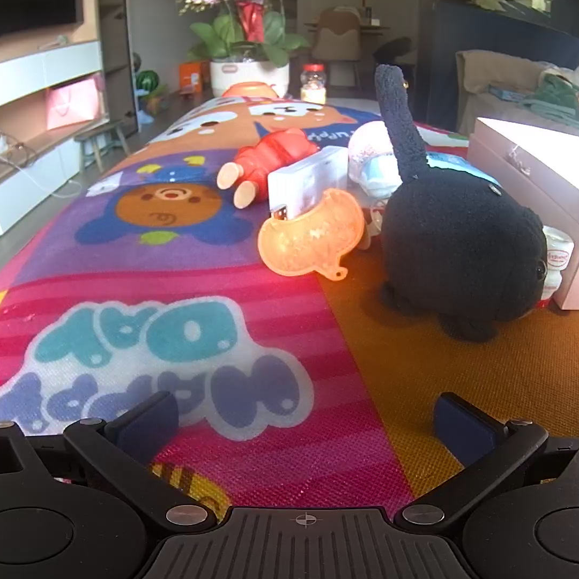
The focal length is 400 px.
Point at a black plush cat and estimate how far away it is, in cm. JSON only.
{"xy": [465, 253], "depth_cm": 16.2}
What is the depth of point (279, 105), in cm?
50.9
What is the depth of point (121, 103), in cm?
232.5
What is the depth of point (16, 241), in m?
1.348
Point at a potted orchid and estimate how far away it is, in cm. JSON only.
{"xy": [247, 43], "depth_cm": 101.9}
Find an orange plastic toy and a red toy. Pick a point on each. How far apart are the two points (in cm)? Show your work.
Orange plastic toy: at (313, 241), depth ≈ 21.3 cm
Red toy: at (280, 149), depth ≈ 28.8 cm
Difference across the image ≈ 8.6 cm
Depth difference = 28.8 - 21.3 = 7.5 cm
Distance = √(difference across the image² + depth difference²) = √(8.6² + 7.5²) = 11.4 cm
